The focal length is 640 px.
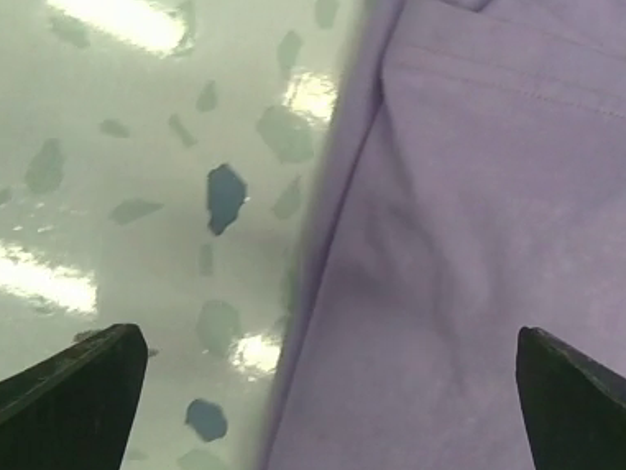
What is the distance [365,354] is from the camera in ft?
0.679

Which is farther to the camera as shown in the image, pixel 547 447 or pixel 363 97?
pixel 363 97

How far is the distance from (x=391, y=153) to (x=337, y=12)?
4.7 cm

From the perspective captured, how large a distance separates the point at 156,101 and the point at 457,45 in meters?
0.094

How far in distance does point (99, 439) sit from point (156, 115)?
10.3 cm

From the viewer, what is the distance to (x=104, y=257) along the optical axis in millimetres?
200

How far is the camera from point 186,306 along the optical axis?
20.6 centimetres

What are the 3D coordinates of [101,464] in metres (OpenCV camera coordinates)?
(-0.041, 0.044, 0.127)

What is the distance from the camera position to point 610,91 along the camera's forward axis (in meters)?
0.210

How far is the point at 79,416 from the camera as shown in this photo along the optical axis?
0.384 feet

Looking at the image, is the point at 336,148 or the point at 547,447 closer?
the point at 547,447

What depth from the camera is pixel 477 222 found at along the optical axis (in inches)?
7.77

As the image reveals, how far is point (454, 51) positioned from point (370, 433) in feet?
0.417

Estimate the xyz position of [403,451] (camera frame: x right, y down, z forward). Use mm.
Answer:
(31, 73, 216)

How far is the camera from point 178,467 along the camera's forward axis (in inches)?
8.45

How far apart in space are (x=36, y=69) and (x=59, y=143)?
2.2cm

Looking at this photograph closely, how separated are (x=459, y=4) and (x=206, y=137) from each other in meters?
0.091

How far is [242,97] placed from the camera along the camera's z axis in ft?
0.651

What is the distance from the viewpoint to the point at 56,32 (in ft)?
0.618

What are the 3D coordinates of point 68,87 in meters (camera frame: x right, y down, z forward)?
(-0.071, -0.043, 0.191)
